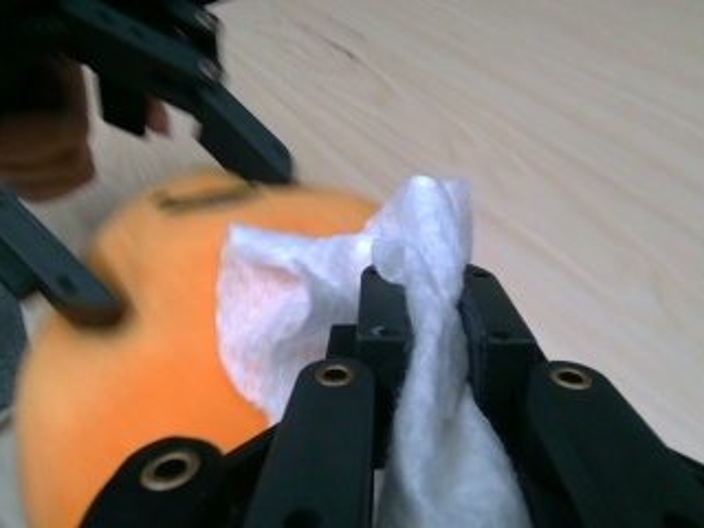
The straight-line distance between the spot at pixel (97, 474) and the white wipe near (427, 438) is 6.7 cm.
The white wipe near (427, 438) appears at a camera distance of 7.0 cm.
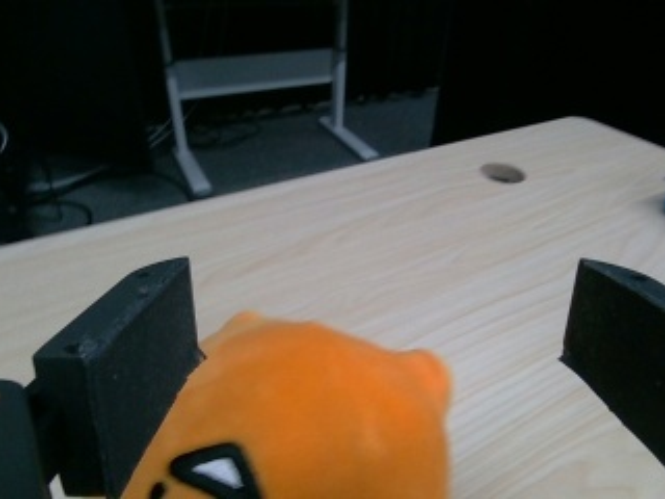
The straight-line distance between the spot at pixel (3, 479) and the toy near (306, 427) is 9.6 cm.
The toy near (306, 427) appears at a camera distance of 13.5 cm.
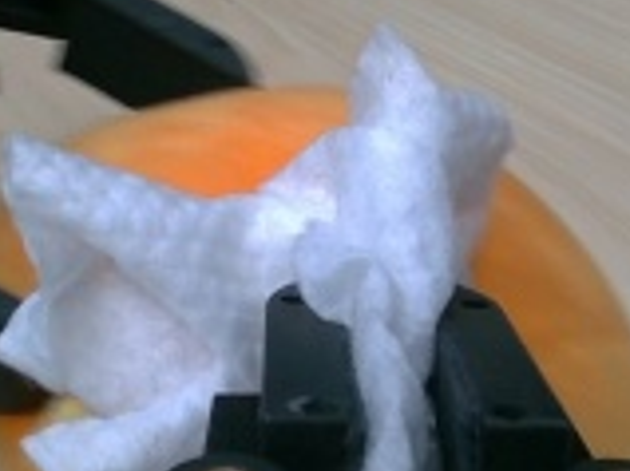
The straight-line distance between the white wipe near (243, 302) and the spot at pixel (271, 49) is 26.3 cm.
The spot at pixel (41, 29) appears at a camera distance of 17.9 cm.
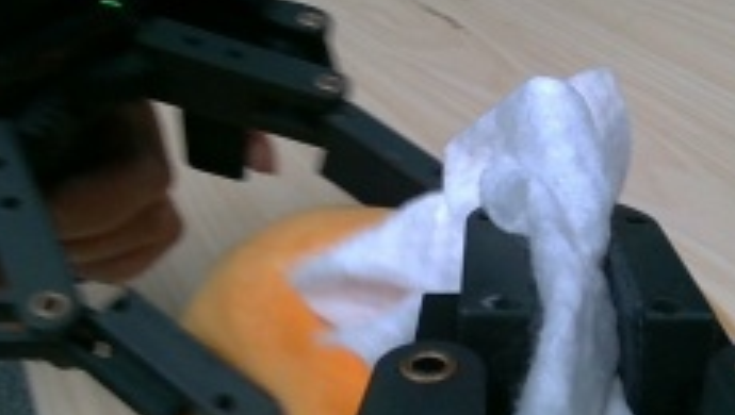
The straight-line distance between the crumpled white wipe near (551, 218) and the spot at pixel (75, 384) is 23.6 cm.
The crumpled white wipe near (551, 218) appears at a camera distance of 8.7 cm.
